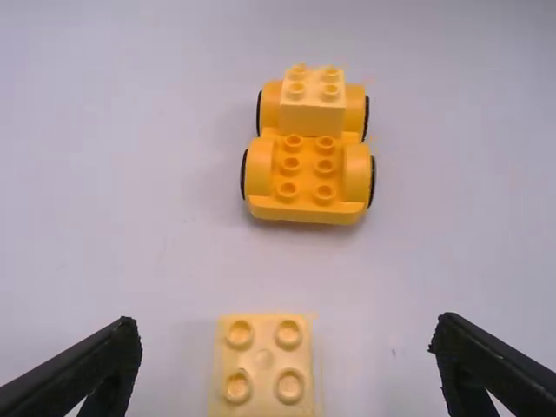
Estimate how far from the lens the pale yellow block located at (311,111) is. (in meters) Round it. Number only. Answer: 0.16
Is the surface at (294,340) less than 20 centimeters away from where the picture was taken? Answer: Yes.
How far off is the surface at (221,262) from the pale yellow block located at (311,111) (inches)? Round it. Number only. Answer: 3
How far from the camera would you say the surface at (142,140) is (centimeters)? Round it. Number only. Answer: 20
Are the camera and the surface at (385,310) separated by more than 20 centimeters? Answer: No.
